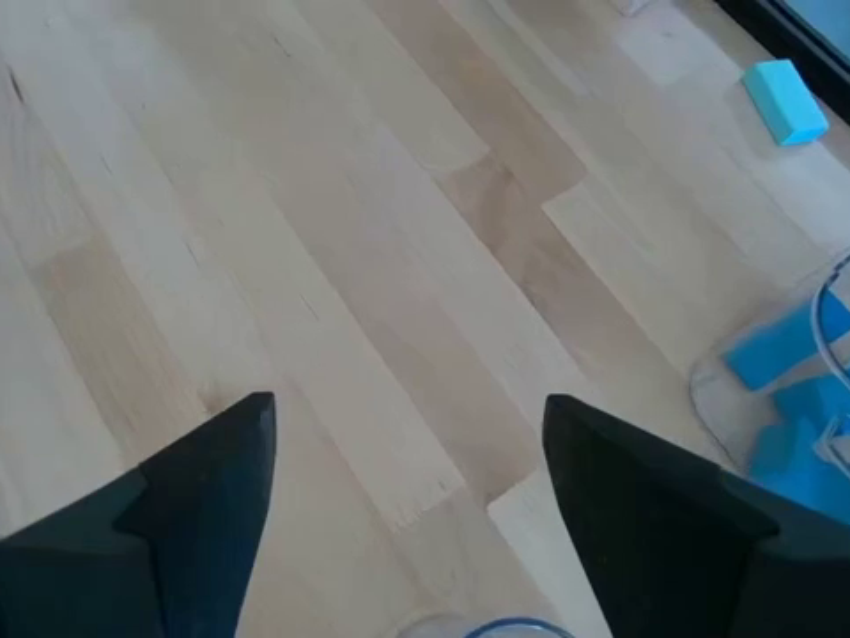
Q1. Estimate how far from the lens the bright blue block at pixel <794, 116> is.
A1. 38.3 centimetres

